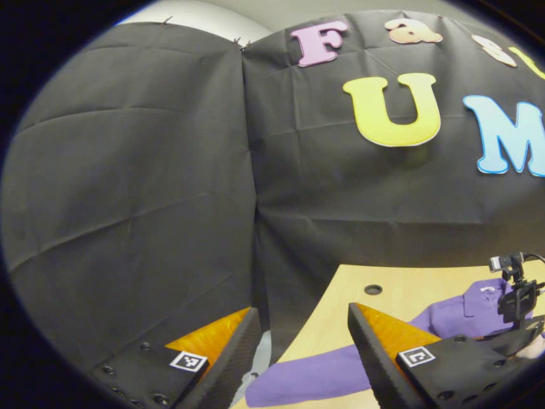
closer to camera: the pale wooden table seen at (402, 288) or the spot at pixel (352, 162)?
The pale wooden table seen at (402, 288).

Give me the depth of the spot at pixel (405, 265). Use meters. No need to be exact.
0.63 m.

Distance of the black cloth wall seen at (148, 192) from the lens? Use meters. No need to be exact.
0.65 m.

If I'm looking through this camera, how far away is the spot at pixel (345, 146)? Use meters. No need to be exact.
0.75 m.

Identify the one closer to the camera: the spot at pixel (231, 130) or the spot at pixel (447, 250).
The spot at pixel (447, 250).

